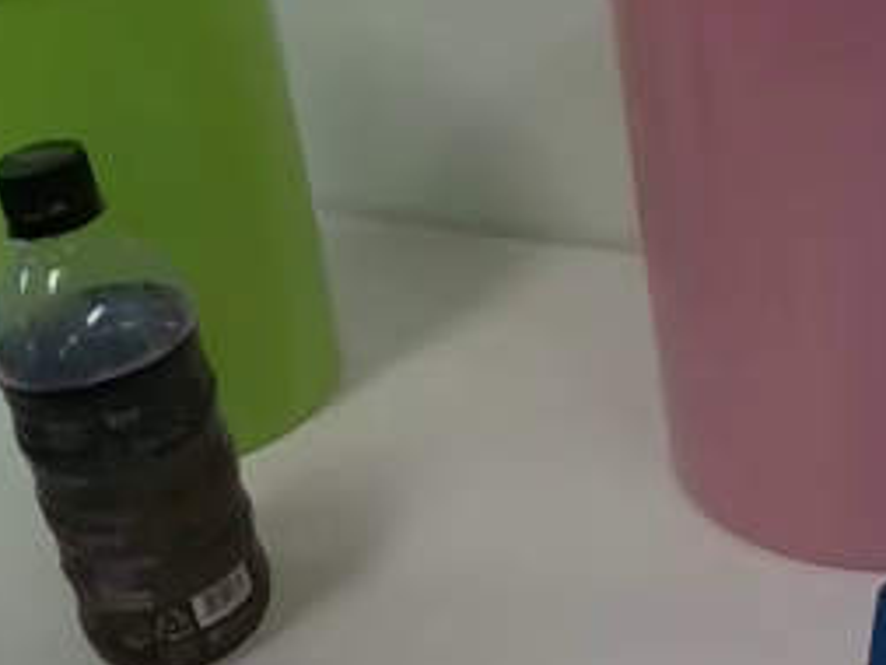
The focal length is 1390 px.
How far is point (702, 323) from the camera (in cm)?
45.1
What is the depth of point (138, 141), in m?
0.525
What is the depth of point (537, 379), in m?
0.607
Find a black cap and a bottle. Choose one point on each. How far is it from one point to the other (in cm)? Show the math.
Black cap: pixel (50, 187), depth ≈ 41.4 cm
Bottle: pixel (106, 383), depth ≈ 42.5 cm
Offset in the image plane ≈ 6.2 cm
Depth offset = 42.5 − 41.4 = 1.1 cm
Total distance = √(offset in the image plane² + depth offset²) = √(6.2² + 1.1²) = 6.3 cm
